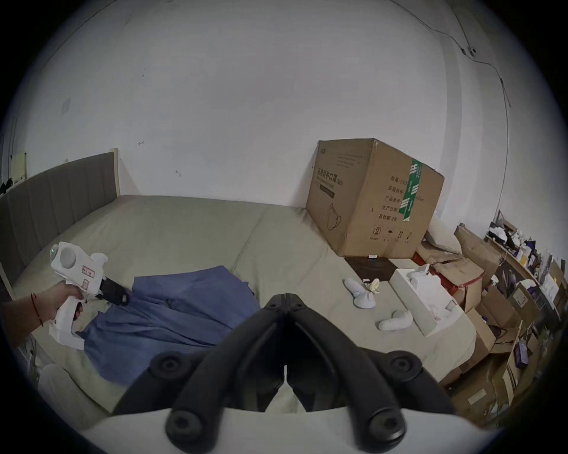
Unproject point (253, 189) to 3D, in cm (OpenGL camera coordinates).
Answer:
(-20.7, 25.7, -112.4)

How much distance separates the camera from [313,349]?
64 mm

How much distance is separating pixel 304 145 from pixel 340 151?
14.72 inches

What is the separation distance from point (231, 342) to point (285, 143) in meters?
1.132

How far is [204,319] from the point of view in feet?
1.049

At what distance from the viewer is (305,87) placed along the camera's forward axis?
33.50 inches

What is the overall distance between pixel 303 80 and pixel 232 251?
3.688ft

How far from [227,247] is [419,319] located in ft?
2.352

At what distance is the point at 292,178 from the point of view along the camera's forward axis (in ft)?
3.719

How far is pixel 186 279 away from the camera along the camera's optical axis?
414mm

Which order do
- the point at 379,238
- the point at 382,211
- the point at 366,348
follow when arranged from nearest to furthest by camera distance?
the point at 366,348
the point at 382,211
the point at 379,238

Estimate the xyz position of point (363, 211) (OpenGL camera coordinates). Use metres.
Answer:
(0.310, 0.063, -0.609)

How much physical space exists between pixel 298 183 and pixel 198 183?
2.279ft

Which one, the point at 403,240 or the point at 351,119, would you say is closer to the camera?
the point at 403,240

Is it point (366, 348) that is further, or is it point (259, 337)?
point (366, 348)

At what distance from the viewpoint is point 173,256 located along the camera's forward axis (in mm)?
487

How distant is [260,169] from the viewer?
42.17 inches

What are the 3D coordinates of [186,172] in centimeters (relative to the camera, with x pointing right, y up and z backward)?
(-66.6, 37.2, -98.7)

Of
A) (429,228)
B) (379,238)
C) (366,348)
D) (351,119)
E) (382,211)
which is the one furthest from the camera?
(351,119)

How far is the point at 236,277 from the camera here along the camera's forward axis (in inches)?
18.14

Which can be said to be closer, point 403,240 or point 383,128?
point 403,240

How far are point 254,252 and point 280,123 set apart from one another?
0.840 metres

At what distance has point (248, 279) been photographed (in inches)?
18.82
